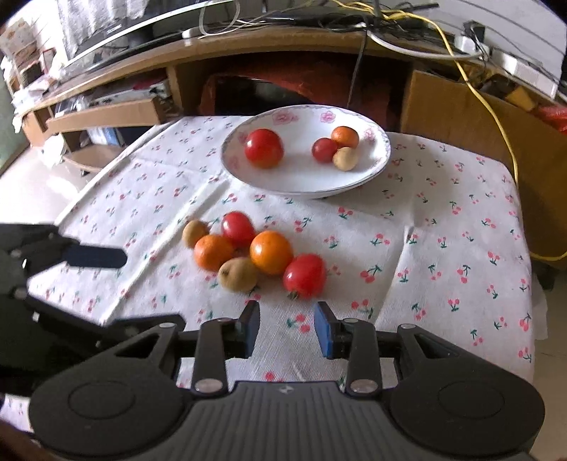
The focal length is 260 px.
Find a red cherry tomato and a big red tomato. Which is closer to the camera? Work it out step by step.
Red cherry tomato: at (264, 148), depth ≈ 25.1 cm
Big red tomato: at (237, 228), depth ≈ 20.7 cm
Comparison: 20.7 < 25.1
Answer: big red tomato
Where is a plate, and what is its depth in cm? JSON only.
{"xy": [298, 176], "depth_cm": 25.9}
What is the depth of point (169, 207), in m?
0.264
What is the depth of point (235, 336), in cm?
9.4
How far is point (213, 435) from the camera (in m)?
0.040
